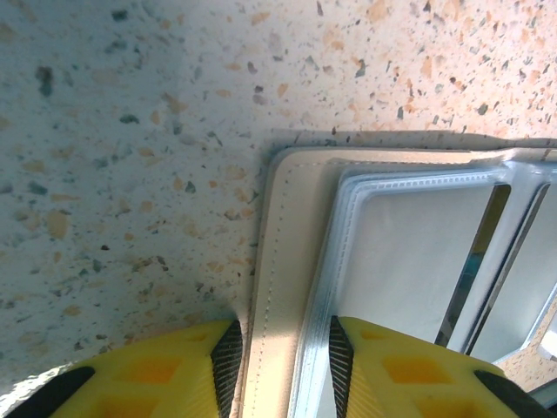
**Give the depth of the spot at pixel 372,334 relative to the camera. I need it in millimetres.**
76 millimetres

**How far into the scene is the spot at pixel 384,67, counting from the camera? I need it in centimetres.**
7.6 centimetres

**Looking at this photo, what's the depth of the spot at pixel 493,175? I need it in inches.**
3.7 inches

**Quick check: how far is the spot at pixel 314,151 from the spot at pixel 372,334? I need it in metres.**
0.043 metres

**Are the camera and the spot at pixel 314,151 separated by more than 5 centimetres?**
yes

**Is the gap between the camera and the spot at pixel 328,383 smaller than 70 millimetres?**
no

